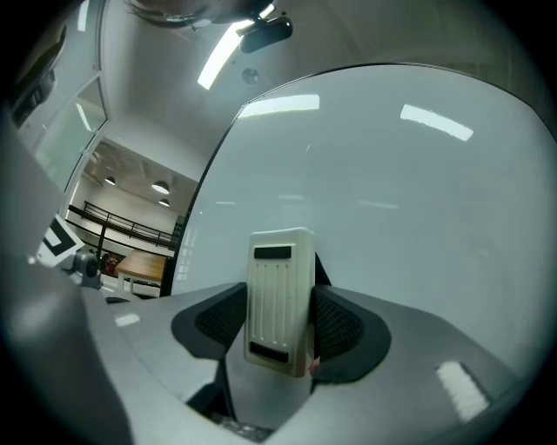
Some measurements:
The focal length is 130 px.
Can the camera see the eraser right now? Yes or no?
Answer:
Yes
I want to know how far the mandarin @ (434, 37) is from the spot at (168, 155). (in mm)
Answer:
Mandarin not visible
